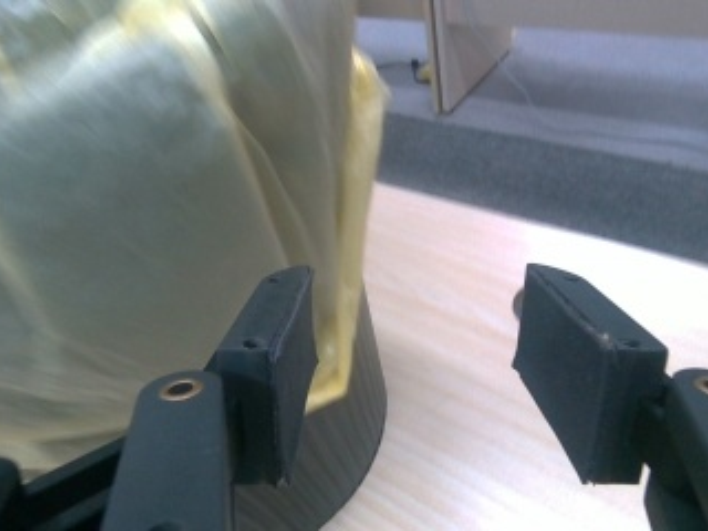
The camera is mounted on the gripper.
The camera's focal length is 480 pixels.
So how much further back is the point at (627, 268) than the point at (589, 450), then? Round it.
The point at (627, 268) is 29 cm farther back.
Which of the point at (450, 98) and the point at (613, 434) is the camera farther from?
The more distant is the point at (450, 98).
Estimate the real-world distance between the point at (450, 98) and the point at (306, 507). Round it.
It comes to 173 cm.
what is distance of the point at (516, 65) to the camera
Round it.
It's about 194 cm away.
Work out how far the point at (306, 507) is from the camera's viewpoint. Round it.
The camera is 26 cm from the point at (306, 507).
